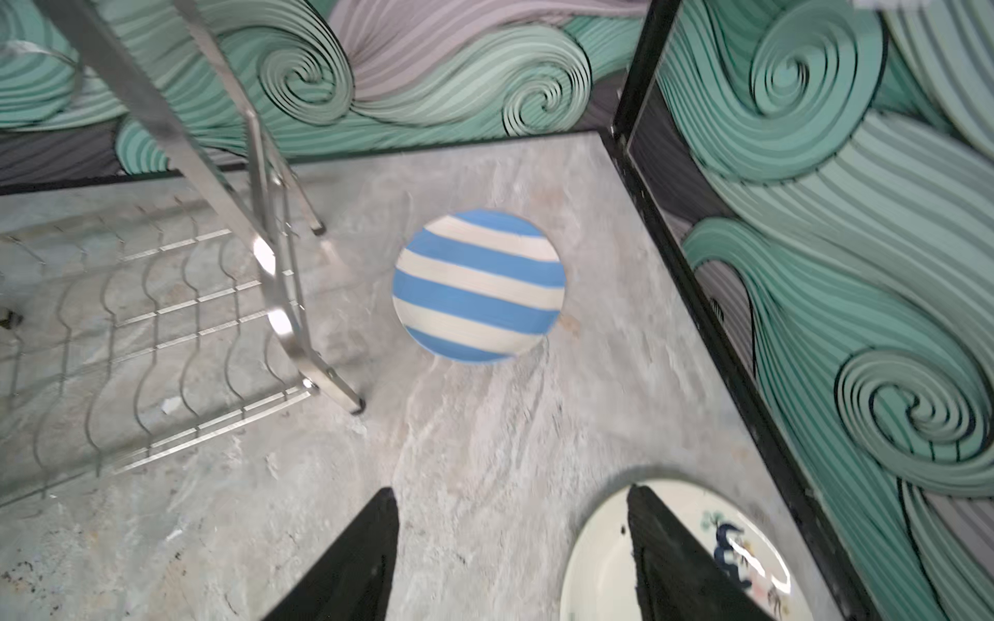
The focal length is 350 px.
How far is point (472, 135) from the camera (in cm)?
57.3
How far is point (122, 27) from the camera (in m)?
0.378
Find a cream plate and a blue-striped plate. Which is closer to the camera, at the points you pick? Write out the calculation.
Cream plate: at (598, 564), depth ≈ 29.5 cm
Blue-striped plate: at (478, 285), depth ≈ 41.4 cm
Depths: 29.5 < 41.4
Closer to the camera: cream plate
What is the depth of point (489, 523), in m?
0.305
